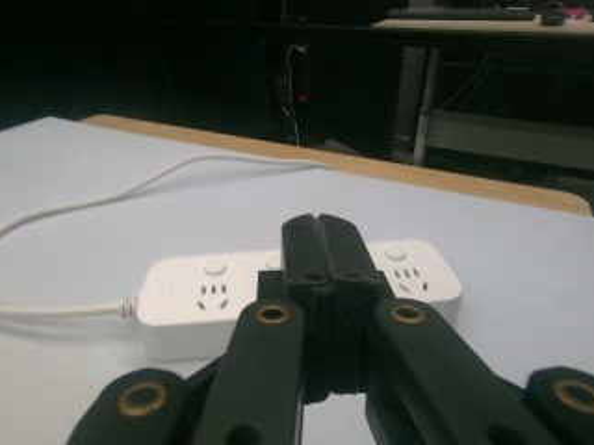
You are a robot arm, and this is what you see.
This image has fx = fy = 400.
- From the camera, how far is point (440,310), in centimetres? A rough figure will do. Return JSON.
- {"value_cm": 25}
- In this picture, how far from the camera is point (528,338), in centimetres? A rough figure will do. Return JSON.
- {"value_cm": 26}
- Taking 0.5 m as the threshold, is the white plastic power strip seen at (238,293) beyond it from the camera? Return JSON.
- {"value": false}
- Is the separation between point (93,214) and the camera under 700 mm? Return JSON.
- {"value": true}
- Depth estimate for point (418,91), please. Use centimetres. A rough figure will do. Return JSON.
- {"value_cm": 200}
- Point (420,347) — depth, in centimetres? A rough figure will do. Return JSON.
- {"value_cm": 6}
